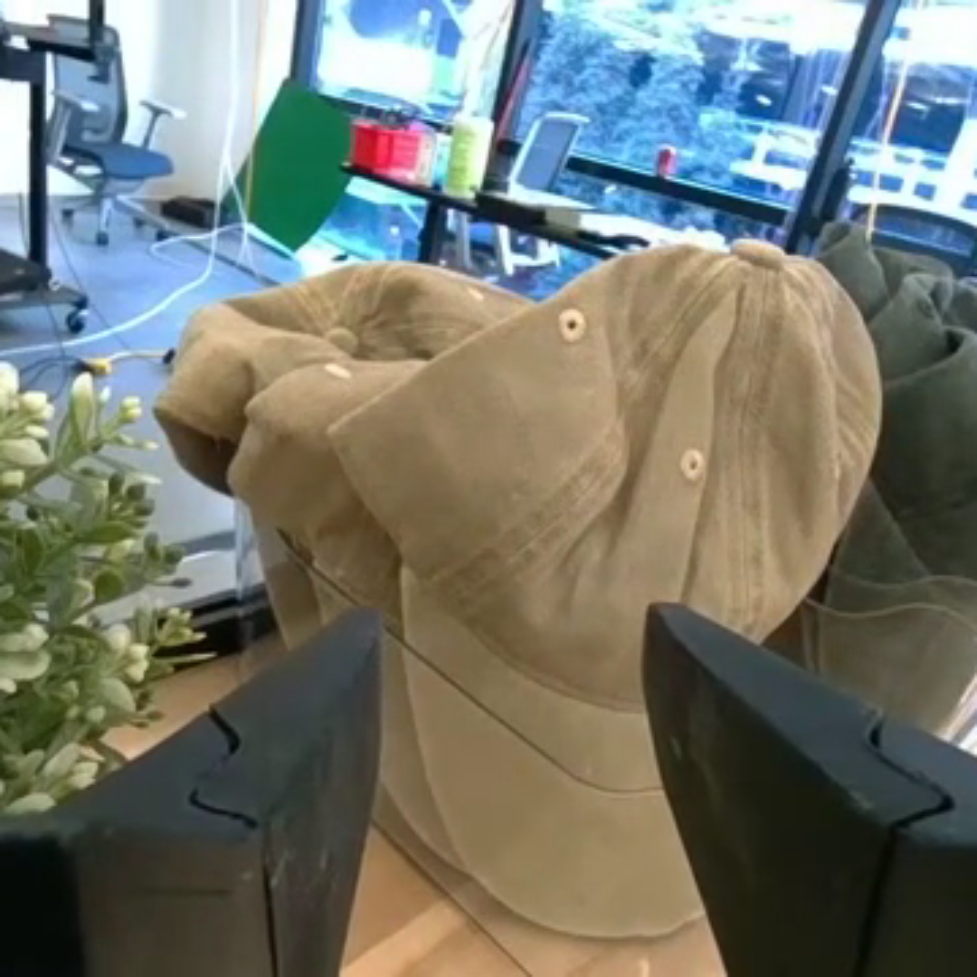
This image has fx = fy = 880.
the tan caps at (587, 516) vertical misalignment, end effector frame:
down: 2.7 centimetres
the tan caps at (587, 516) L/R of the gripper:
right
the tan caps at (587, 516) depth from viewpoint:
22.8 centimetres
